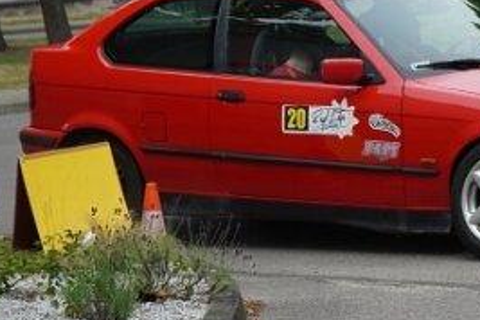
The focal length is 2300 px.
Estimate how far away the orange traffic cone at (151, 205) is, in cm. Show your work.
Endpoints: (148, 182), (153, 236)
Actual span ≈ 26.7 cm
Apparent span = √((153 − 148)² + (236 − 182)²) = 54 px
Depth = focal length × actual span ÷ apparent span = 2300 × 26.7 ÷ 54 = 1137.2 cm
